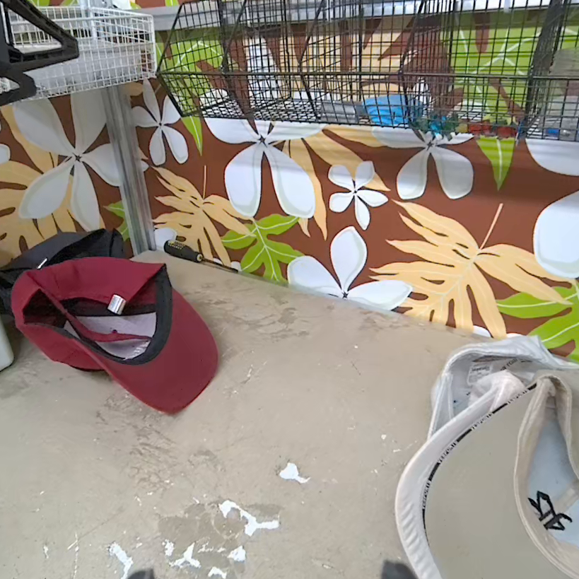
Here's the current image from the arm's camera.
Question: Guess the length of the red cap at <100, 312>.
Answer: about 25.7 cm

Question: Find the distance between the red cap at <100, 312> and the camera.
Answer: about 65.2 cm

